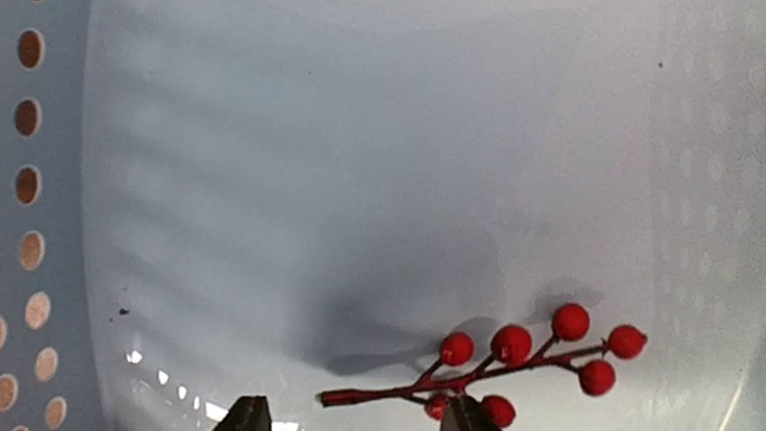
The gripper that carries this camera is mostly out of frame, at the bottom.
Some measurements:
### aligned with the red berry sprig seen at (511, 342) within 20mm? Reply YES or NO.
NO

